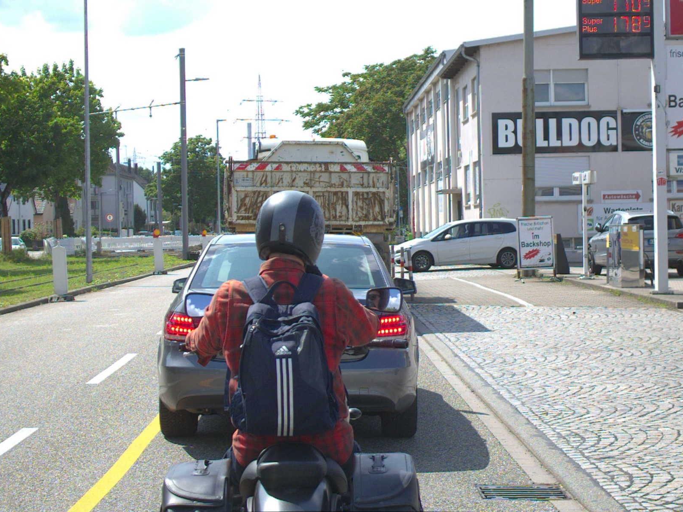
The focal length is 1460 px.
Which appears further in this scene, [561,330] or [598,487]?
[561,330]

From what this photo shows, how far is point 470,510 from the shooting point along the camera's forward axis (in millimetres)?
7985

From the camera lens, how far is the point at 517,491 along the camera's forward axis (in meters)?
8.64

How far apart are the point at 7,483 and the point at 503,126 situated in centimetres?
4179

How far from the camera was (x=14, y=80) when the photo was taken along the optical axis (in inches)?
2371

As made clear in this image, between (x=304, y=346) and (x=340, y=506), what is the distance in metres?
0.59

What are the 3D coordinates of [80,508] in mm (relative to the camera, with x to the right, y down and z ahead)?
(-1423, 1366, 7973)

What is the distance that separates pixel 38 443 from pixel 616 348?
826 cm

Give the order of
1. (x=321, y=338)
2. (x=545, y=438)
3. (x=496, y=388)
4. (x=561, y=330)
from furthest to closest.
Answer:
(x=561, y=330) → (x=496, y=388) → (x=545, y=438) → (x=321, y=338)

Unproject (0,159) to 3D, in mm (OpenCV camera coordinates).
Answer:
(-17144, -4808, 73556)

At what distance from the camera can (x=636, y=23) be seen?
25466 millimetres

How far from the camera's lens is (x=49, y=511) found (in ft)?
26.1

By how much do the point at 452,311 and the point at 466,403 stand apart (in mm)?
11977

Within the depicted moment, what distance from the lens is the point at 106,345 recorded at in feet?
60.3

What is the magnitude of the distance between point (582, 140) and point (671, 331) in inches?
1235

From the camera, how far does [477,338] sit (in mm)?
18976

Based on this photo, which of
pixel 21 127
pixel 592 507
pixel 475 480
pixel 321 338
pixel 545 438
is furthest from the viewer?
pixel 21 127

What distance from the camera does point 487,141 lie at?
5199 cm

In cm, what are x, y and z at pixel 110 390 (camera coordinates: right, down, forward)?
(-213, 123, 1346)

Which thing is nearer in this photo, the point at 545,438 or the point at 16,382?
the point at 545,438

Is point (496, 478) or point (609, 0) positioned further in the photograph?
point (609, 0)

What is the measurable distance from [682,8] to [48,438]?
17.8m

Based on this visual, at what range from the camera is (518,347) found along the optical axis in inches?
687
